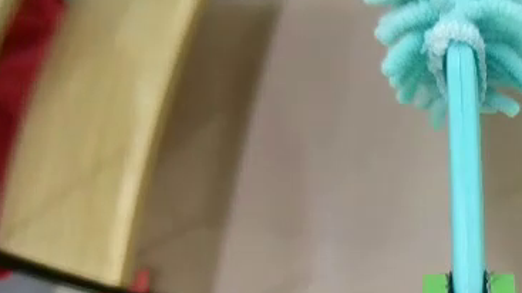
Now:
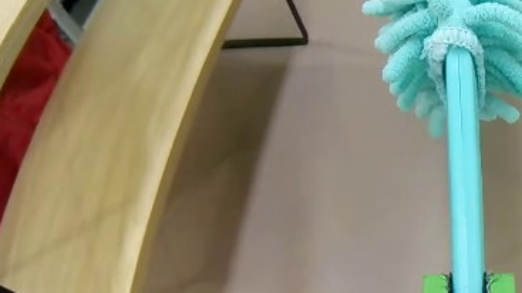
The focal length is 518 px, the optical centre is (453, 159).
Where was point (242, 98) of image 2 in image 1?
[235, 44]
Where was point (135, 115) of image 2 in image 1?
[126, 73]
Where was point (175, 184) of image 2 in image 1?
[172, 131]
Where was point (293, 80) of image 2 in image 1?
[285, 24]
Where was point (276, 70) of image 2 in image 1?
[268, 14]
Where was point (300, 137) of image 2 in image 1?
[292, 81]
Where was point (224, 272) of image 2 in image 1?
[219, 217]
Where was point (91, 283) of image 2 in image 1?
[89, 239]
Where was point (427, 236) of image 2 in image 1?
[414, 180]
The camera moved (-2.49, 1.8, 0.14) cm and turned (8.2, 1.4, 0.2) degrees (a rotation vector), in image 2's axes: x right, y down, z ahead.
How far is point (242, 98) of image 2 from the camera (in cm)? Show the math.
Same point in image 1: (235, 44)
Lens distortion: too large to triangulate
Estimated depth ≈ 58.5 cm
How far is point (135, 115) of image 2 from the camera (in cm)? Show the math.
Same point in image 1: (126, 73)
Lens distortion: too large to triangulate
Estimated depth ≈ 38.3 cm
